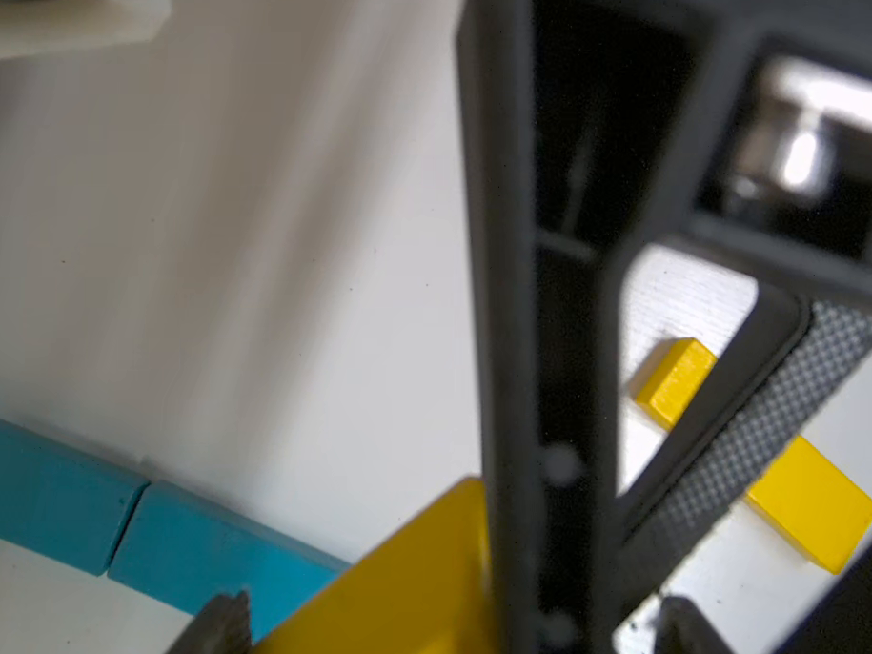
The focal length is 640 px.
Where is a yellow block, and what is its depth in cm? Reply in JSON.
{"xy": [806, 494], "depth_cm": 23.1}
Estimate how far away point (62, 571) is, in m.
0.22
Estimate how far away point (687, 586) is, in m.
0.24
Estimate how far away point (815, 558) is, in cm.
23.1
